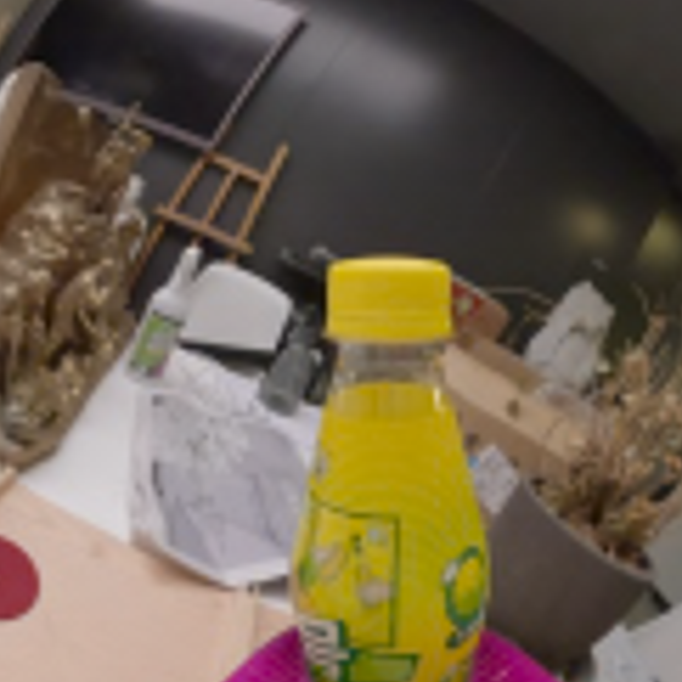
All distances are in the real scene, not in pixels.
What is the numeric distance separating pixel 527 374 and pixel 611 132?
2.371 meters

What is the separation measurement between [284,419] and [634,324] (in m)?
2.650

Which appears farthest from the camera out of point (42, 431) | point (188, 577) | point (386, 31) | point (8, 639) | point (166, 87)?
point (386, 31)

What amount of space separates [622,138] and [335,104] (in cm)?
169.6

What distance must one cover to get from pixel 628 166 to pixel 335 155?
68.48 inches

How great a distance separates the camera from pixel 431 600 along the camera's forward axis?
0.100 metres

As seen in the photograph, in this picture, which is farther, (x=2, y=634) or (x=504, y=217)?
(x=504, y=217)

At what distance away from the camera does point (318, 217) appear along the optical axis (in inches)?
94.46

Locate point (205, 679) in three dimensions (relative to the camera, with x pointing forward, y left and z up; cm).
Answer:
(31.4, 11.7, -26.0)

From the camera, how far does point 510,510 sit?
534mm

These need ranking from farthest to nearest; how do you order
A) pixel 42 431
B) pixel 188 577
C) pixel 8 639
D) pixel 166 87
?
pixel 166 87, pixel 42 431, pixel 188 577, pixel 8 639

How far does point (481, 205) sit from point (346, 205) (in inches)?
27.72

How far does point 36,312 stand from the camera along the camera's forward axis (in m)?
0.475

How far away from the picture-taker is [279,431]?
829mm

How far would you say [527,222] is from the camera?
2.508 meters

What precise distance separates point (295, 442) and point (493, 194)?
2077mm

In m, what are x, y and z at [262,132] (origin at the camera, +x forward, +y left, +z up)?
(2.279, 0.404, 1.052)

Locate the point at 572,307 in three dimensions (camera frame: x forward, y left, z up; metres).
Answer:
(2.158, -1.078, 0.197)

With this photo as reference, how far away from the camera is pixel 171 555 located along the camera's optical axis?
40.1cm

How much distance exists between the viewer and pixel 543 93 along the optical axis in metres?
2.361

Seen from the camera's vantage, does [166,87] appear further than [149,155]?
No

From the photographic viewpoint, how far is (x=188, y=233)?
235.3 cm
